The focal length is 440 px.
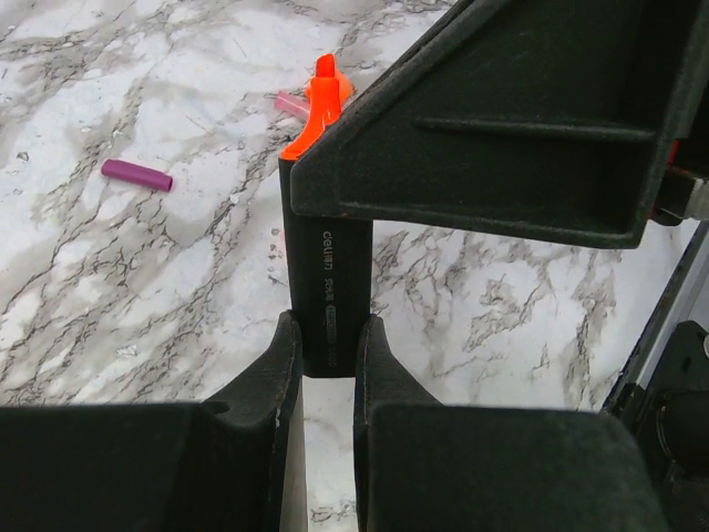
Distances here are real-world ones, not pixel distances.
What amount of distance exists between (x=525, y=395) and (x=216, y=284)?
23.8 cm

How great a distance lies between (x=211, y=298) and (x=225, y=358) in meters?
0.040

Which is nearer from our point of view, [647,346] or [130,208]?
[130,208]

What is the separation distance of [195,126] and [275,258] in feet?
0.382

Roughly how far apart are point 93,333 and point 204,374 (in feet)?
0.227

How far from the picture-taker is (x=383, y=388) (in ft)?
0.290

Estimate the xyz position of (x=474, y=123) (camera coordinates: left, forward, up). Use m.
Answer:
(-0.025, 0.095, 0.032)

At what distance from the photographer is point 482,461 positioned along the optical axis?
0.113 feet

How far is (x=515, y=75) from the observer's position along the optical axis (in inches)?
3.63

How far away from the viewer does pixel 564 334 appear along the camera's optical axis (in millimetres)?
352

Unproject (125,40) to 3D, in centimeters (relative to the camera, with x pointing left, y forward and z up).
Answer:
(17.5, 32.4, 17.4)

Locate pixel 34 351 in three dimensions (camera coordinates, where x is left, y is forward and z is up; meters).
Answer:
(0.185, 0.246, -0.046)

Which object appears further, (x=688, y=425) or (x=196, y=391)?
(x=688, y=425)

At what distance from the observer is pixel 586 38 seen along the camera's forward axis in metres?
0.088

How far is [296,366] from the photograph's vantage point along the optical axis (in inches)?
4.11

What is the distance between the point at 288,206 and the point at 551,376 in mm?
289

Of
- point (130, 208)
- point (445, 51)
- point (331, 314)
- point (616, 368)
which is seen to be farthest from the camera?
point (616, 368)

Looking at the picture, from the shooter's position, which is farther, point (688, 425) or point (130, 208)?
point (688, 425)

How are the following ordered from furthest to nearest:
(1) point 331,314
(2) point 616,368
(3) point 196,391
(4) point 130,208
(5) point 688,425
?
1. (2) point 616,368
2. (5) point 688,425
3. (4) point 130,208
4. (3) point 196,391
5. (1) point 331,314

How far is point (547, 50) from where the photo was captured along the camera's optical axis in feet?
0.294

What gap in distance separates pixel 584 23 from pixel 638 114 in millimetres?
22

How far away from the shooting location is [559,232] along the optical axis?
0.098 metres

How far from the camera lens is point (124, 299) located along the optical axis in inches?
10.53
